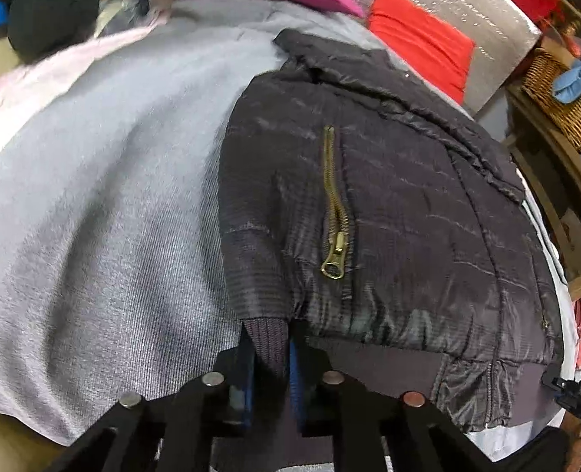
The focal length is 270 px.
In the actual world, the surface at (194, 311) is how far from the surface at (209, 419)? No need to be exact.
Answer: 7 centimetres
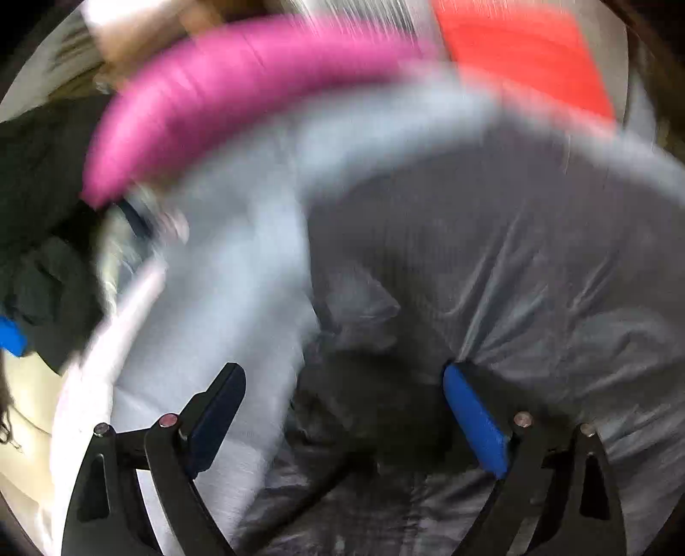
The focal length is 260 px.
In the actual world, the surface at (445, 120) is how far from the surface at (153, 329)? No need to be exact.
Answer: 45 centimetres
